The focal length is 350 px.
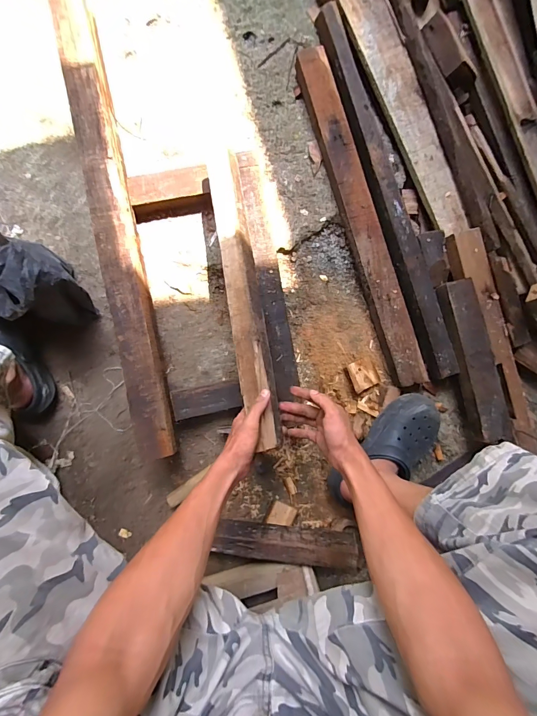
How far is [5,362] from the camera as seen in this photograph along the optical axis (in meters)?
0.46

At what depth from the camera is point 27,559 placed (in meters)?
0.30

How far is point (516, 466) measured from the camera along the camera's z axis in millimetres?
468

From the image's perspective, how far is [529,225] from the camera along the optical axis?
2.392ft

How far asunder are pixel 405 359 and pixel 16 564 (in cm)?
68.0

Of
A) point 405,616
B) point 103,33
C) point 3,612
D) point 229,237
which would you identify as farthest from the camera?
point 103,33

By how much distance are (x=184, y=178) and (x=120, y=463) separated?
60.2 cm

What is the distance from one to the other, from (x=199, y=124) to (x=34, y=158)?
35.2 cm

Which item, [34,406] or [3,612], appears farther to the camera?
[34,406]

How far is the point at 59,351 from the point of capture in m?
0.71

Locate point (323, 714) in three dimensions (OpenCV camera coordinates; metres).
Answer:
(0.054, 0.353, 0.347)

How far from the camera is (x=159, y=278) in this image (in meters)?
0.75

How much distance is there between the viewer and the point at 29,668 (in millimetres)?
274

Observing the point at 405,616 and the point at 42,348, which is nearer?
the point at 405,616

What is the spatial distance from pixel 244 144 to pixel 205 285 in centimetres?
31.6

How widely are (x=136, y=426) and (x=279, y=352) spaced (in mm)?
298

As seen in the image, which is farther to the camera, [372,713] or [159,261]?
[159,261]

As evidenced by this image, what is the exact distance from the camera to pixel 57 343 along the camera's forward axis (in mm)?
707

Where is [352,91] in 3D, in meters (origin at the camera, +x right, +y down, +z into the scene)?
(0.176, -0.556, 0.730)

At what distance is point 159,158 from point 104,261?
0.27m

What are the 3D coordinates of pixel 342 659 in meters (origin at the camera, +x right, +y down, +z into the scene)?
(0.079, 0.326, 0.378)

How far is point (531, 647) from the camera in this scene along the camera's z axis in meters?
0.31

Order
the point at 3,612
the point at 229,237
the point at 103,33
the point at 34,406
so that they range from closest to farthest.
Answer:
1. the point at 3,612
2. the point at 229,237
3. the point at 34,406
4. the point at 103,33
